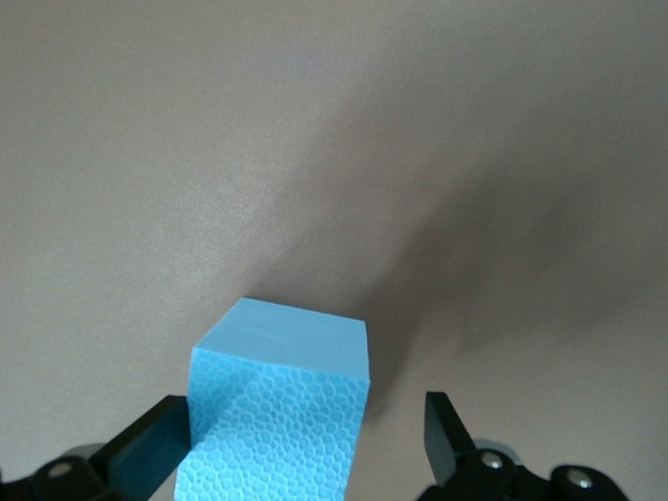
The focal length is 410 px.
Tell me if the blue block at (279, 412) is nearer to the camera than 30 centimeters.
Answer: Yes.
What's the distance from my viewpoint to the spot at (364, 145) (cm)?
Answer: 18.0 centimeters.
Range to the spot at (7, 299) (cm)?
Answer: 19.7 centimeters.
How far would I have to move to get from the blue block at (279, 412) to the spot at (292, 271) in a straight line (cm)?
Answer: 7.0 centimeters.
